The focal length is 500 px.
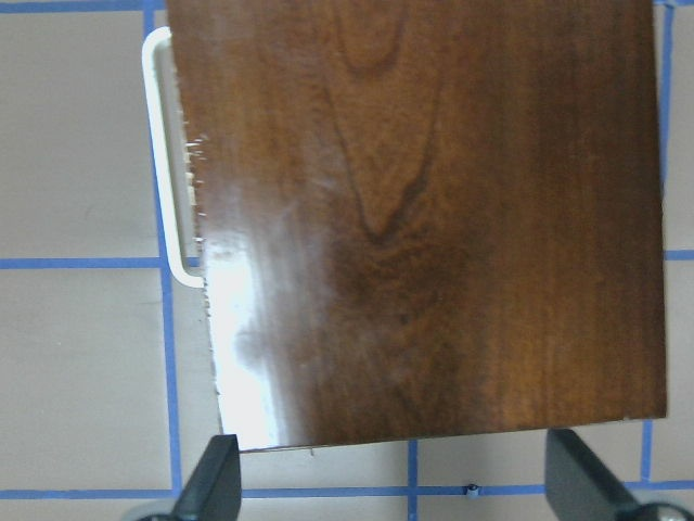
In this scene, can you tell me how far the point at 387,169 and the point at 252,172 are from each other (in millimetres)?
74

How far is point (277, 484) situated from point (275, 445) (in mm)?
259

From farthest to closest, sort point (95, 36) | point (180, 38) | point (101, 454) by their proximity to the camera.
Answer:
point (101, 454) > point (95, 36) > point (180, 38)

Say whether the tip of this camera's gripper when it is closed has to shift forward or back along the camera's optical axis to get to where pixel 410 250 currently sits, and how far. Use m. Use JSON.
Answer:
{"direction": "forward", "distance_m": 0.119}

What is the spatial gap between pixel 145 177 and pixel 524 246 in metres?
0.37

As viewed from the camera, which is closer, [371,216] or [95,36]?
[371,216]

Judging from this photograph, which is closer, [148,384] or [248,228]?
[248,228]

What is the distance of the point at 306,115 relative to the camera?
27.0 cm

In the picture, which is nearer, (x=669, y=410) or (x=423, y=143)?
(x=423, y=143)

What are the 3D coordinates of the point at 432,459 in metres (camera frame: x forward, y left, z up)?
(0.515, -0.084, -0.202)

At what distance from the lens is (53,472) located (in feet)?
1.68

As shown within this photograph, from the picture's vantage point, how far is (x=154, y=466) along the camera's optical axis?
51.3 cm

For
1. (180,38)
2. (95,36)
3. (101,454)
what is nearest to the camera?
(180,38)

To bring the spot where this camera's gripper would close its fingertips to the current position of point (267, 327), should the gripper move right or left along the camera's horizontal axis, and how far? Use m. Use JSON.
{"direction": "left", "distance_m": 0.059}

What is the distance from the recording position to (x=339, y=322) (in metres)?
0.28

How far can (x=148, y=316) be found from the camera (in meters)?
0.50

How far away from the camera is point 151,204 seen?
0.49 metres

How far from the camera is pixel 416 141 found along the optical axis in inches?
10.73

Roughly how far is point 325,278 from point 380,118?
0.300 ft

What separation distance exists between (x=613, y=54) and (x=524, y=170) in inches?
3.02

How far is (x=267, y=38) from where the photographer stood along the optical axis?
26.6cm

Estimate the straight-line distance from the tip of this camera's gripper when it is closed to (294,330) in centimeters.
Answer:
13.1

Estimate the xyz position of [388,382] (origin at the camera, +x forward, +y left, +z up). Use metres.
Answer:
(0.287, -0.022, -0.069)

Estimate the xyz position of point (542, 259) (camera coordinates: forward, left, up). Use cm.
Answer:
(28.0, -10.7, 0.1)

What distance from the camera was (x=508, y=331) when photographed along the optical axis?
0.935 feet

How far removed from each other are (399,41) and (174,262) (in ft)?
0.70

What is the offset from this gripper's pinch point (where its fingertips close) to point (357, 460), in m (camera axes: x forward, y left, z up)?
(0.354, 0.005, -0.145)
